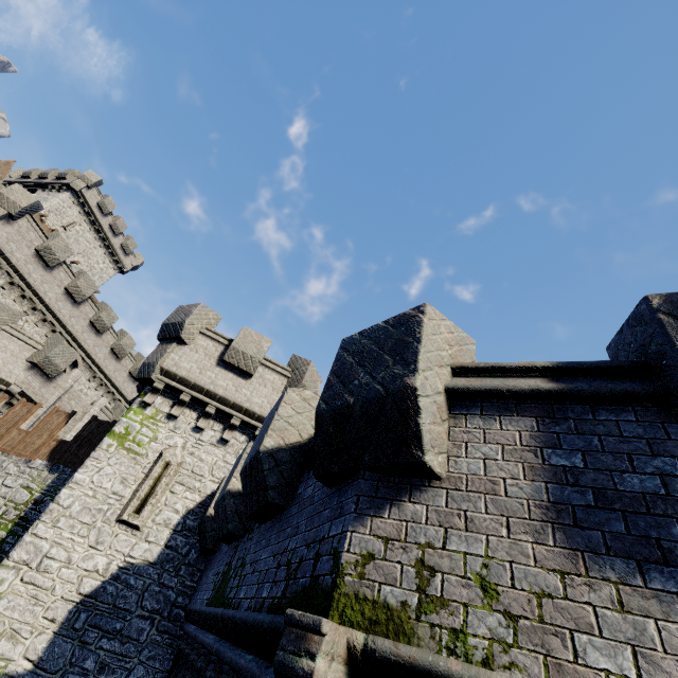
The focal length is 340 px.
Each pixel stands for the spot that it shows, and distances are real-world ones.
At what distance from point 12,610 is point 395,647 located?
11.0 m

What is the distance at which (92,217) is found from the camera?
37.4m

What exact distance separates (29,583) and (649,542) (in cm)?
1251

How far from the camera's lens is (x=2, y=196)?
1978 cm

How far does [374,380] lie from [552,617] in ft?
7.00

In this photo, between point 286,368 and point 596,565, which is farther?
point 286,368

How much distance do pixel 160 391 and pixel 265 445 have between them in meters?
8.67

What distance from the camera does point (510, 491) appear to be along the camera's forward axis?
8.76 ft

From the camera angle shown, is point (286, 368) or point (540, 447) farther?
point (286, 368)

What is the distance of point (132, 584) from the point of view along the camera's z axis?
9234 millimetres

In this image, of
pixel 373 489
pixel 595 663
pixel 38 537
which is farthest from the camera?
pixel 38 537

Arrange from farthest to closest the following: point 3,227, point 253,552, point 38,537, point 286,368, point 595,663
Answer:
point 3,227
point 286,368
point 38,537
point 253,552
point 595,663

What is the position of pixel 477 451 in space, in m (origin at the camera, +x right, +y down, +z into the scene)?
(1.21, 0.99, 2.98)

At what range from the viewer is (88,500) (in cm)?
980

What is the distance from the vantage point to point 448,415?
3.32 m

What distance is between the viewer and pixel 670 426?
2664mm

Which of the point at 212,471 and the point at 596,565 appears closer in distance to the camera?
the point at 596,565

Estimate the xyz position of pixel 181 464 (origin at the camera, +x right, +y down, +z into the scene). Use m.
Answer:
(-5.25, 4.19, 11.32)

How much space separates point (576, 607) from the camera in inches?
82.0

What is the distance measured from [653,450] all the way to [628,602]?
1.12 m

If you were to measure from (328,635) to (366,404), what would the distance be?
1.77 m

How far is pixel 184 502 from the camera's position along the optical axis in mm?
10781

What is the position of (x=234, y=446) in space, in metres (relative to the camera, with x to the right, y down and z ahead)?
(-3.82, 3.94, 12.41)
